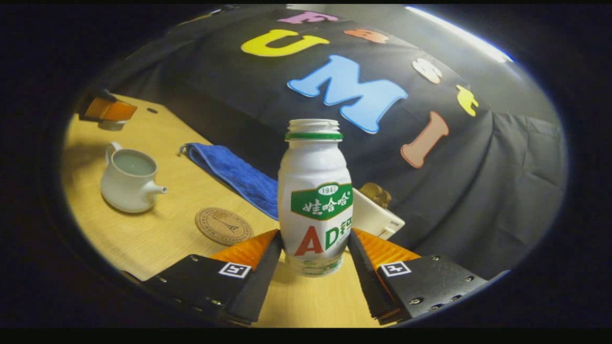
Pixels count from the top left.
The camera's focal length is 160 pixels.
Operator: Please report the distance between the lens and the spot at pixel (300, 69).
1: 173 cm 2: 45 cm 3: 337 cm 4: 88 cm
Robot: 2
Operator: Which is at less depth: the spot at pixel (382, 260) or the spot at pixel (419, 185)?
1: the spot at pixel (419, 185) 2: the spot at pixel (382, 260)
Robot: 2
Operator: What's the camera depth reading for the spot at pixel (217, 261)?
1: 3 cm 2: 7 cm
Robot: 2
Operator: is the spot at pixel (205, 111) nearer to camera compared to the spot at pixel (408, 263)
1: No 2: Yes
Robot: 1
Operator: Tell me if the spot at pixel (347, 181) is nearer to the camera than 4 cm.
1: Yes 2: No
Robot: 2
